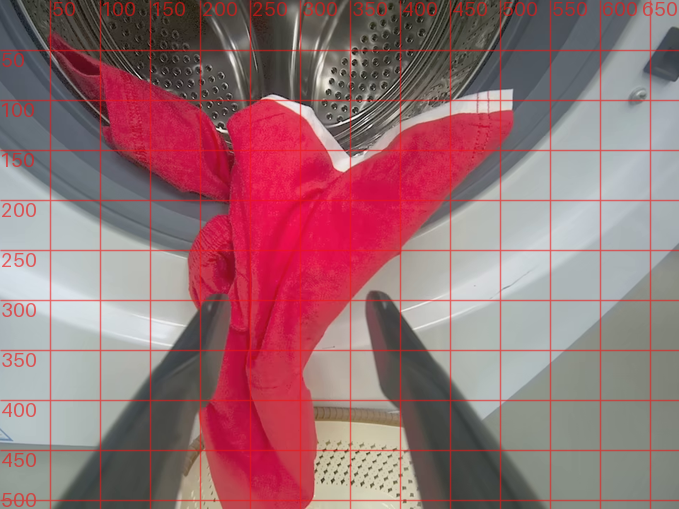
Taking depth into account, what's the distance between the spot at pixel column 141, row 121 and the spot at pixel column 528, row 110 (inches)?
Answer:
approximately 9.7 inches
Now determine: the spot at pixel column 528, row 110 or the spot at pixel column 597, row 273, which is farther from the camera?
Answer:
the spot at pixel column 597, row 273
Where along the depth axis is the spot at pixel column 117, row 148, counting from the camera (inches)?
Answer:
approximately 9.2 inches
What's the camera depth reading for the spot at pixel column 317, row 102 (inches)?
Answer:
approximately 21.4 inches
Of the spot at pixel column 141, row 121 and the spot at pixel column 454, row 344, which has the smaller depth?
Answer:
the spot at pixel column 141, row 121
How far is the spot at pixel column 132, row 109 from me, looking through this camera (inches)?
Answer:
approximately 8.9 inches
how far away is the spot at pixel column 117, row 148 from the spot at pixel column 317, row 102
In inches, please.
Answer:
approximately 14.5 inches
